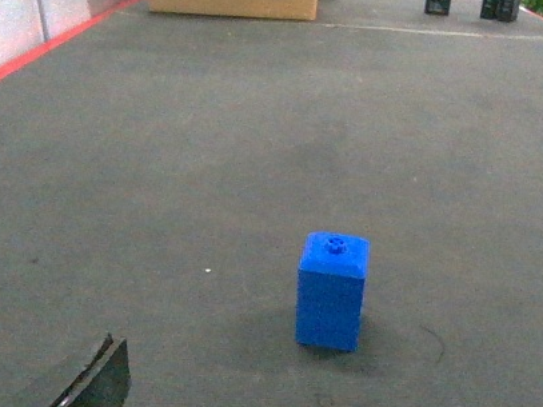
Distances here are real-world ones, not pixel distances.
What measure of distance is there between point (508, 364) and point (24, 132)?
645 mm

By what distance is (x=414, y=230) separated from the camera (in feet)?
1.729

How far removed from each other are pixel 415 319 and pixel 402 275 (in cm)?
5.7

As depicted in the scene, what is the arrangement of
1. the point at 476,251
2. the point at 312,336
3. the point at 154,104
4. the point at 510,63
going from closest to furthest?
1. the point at 312,336
2. the point at 476,251
3. the point at 154,104
4. the point at 510,63

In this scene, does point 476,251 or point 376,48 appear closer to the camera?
point 476,251

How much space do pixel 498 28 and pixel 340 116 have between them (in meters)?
0.916

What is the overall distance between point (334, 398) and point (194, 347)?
0.349 feet

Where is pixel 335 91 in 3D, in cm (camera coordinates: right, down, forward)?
(10.9, -19.1, 91.9)

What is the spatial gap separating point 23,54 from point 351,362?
963 mm

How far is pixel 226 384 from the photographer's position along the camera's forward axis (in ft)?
1.164

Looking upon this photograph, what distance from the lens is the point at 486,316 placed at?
412 mm

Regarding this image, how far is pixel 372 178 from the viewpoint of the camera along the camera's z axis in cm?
62.9

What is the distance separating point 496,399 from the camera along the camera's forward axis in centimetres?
34.2

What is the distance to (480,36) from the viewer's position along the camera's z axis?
1.372 m

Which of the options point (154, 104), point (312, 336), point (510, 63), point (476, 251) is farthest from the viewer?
point (510, 63)

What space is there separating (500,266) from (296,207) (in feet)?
0.684

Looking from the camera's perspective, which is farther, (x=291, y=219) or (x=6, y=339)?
(x=291, y=219)

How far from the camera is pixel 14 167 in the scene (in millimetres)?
638

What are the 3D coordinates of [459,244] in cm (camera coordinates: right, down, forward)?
(17.9, 4.0, 50.3)

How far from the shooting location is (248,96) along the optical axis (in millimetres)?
884

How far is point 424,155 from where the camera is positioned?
2.266 ft

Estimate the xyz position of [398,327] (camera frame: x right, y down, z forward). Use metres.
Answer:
(0.096, 0.094, 0.401)

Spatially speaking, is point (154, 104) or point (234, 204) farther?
point (154, 104)
